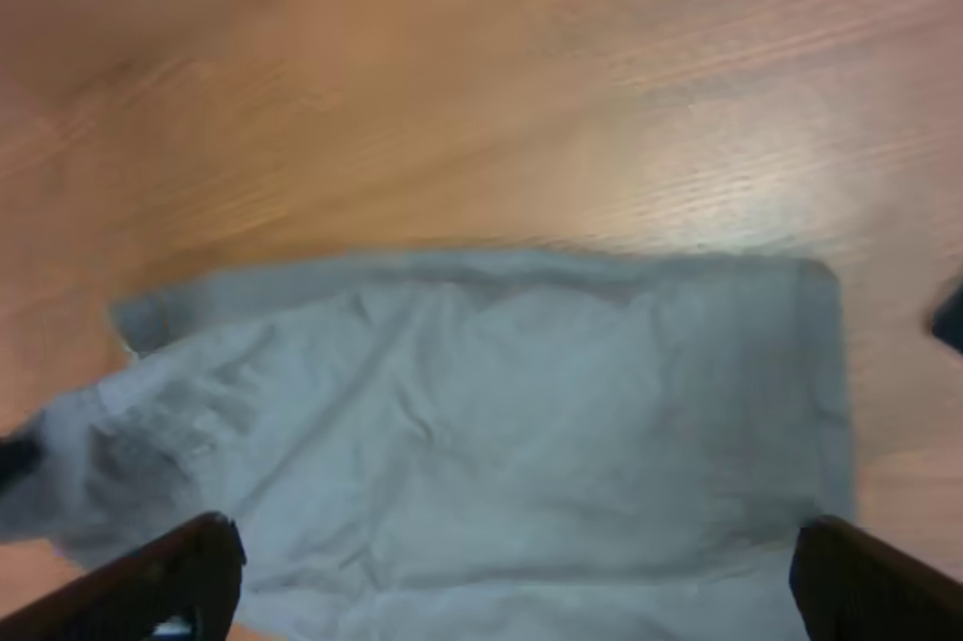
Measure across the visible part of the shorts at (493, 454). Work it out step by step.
Real span: about 45.4 cm
Endpoints: (43, 454), (852, 454)
Span in the image = 852 - 43 = 809 px
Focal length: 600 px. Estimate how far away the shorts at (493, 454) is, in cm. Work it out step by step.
Distance = focal length * real span / span in the image = 600 * 45.4 / 809 = 33.7 cm
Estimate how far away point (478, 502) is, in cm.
36.3
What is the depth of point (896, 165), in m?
0.293
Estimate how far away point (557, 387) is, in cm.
34.7
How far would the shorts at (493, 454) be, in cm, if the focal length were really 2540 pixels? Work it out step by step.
Distance = focal length * real span / span in the image = 2540 * 45.4 / 809 = 142.5 cm
